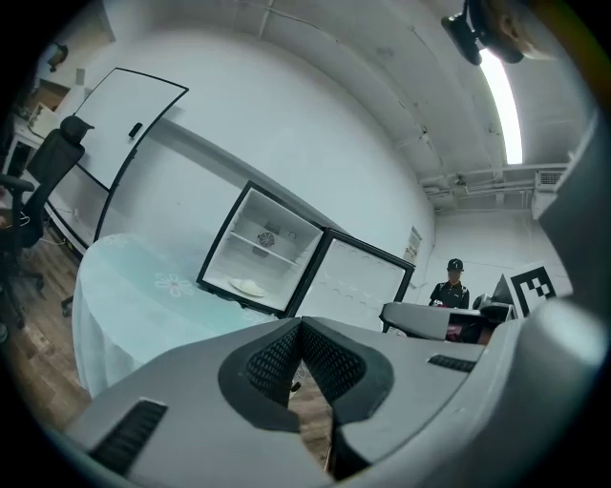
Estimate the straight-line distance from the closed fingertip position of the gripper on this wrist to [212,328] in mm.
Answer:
425

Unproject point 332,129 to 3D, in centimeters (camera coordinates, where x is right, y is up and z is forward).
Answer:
(26.3, 114.7, 120.0)

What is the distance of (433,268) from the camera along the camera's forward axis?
2081mm

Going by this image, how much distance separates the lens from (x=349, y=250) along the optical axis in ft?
1.962

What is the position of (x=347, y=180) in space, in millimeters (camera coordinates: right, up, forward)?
(406, 619, 1309)

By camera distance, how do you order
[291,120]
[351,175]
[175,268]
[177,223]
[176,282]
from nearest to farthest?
[176,282]
[175,268]
[177,223]
[291,120]
[351,175]

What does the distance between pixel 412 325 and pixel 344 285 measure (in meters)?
0.475

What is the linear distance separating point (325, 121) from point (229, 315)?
1.692m

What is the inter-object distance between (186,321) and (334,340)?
460 millimetres

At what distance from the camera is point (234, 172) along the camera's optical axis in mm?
1018

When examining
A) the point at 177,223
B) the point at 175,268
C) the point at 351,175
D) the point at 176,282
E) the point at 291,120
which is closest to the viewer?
the point at 176,282

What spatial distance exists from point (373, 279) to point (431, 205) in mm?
2871

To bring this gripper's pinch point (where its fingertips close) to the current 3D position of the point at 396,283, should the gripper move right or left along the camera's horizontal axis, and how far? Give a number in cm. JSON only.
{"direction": "right", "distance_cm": 36.0}

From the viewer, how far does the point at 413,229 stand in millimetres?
1918

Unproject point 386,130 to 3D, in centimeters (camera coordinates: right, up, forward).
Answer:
(109.9, 157.3, 152.7)

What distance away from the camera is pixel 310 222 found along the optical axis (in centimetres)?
64.2

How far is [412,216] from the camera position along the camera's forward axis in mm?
1878

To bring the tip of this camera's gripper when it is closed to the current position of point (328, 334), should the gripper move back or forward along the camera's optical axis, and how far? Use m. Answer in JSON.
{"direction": "back", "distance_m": 0.030}

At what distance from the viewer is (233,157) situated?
91.0 centimetres

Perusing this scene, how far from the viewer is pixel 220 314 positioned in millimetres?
430

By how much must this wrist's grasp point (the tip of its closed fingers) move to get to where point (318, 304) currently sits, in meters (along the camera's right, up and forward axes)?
(0.042, -0.199, 0.461)

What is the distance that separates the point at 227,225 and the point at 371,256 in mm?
591

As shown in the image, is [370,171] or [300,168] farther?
[370,171]

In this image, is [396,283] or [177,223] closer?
[396,283]

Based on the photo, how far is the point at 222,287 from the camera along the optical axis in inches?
20.51

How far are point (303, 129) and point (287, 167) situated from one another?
0.425 m

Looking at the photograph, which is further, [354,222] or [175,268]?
[354,222]
